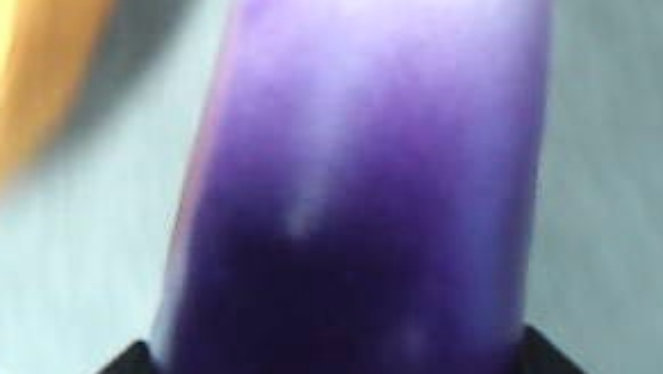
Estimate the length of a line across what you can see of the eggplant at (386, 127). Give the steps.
True size ≈ 3.3 cm
Edges: (206, 116), (538, 138)
Size in pixels = √((538 − 206)² + (138 − 116)²) = 333 px
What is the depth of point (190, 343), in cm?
9.7
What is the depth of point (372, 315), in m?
0.092
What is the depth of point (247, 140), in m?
0.097
